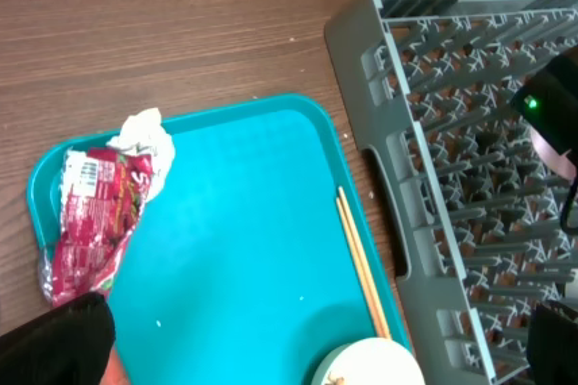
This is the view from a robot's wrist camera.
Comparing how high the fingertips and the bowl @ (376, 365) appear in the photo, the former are higher.
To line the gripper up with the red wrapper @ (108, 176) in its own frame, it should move 0.183 metres to the left and 0.105 metres down.
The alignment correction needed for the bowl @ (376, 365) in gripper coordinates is 0.057 metres to the right and 0.316 metres down.
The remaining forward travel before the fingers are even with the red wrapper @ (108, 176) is 0.262 metres.
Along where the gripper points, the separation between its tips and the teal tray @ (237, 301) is 0.254 metres.
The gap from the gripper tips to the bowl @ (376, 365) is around 0.402 metres.
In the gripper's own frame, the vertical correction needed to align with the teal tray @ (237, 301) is 0.240 metres down.
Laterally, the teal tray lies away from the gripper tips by 0.083 metres to the left.
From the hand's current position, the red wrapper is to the left.
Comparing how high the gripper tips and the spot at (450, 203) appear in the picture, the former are lower.
